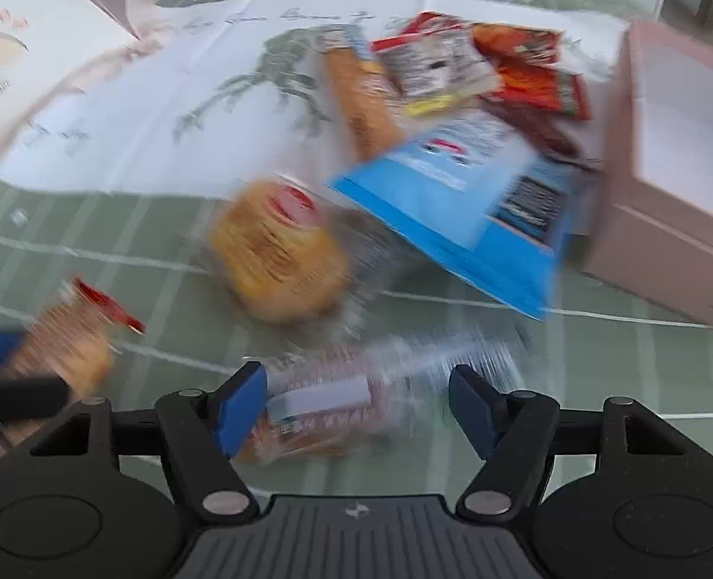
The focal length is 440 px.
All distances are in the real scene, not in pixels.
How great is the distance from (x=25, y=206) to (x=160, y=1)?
341 millimetres

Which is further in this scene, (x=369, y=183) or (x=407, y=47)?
(x=407, y=47)

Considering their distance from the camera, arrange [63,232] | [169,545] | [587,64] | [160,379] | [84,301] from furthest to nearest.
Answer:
1. [587,64]
2. [63,232]
3. [160,379]
4. [84,301]
5. [169,545]

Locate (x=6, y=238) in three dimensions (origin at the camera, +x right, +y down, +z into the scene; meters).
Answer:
(-0.261, -0.035, 0.254)

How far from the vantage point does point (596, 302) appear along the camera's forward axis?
0.661ft

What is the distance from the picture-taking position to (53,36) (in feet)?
0.96

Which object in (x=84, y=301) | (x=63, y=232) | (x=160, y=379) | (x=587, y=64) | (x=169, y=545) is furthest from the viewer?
(x=587, y=64)

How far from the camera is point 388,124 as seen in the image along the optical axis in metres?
0.24

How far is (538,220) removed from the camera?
0.18m

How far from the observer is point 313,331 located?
0.677 ft

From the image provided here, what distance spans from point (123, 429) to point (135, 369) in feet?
0.46

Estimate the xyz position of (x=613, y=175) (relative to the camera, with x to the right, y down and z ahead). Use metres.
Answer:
(0.130, -0.056, 0.192)

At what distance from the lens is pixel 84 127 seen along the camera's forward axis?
0.31m

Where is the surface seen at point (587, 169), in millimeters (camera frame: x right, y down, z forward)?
(138, -70, 233)

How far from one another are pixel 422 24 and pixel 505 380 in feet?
0.98

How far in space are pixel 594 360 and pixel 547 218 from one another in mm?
71

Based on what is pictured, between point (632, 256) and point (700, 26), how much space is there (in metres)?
3.12

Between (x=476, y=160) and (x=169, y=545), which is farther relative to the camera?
(x=476, y=160)

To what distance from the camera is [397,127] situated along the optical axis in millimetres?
236

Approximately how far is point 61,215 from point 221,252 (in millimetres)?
159

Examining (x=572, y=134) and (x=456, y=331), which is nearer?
(x=456, y=331)

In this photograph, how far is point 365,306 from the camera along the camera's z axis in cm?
21.1

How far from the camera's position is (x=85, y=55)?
0.32 meters
